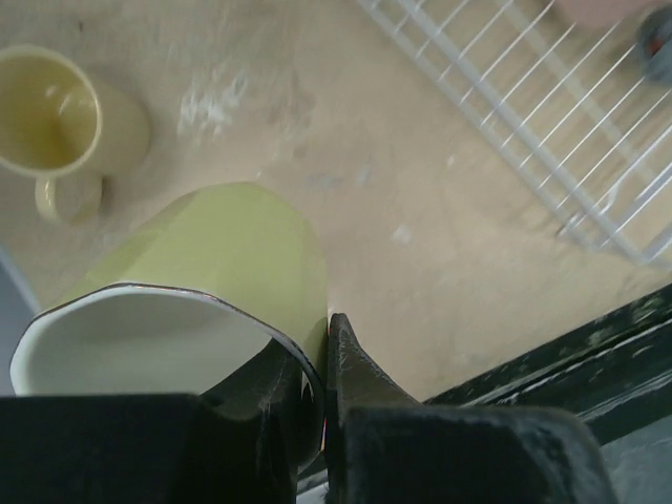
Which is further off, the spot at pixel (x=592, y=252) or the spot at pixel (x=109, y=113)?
The spot at pixel (x=592, y=252)
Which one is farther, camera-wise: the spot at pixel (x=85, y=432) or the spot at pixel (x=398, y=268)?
The spot at pixel (x=398, y=268)
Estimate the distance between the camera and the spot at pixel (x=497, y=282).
About 42.6 centimetres
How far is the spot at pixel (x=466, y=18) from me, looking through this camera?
About 37.1 centimetres
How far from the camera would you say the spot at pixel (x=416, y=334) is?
About 42.5 centimetres
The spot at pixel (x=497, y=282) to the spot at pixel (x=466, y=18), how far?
About 25.7 centimetres
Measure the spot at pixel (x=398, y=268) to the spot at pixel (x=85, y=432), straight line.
About 38.6 centimetres
